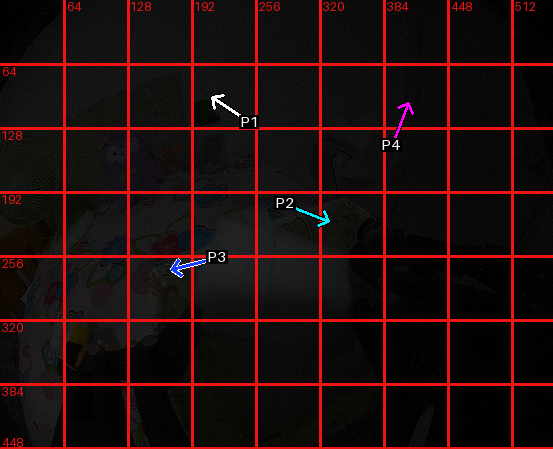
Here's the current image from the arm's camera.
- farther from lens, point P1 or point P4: point P4
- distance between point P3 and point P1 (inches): 22.0
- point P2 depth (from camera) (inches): 8.0
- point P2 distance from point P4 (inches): 42.7
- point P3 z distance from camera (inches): 5.7
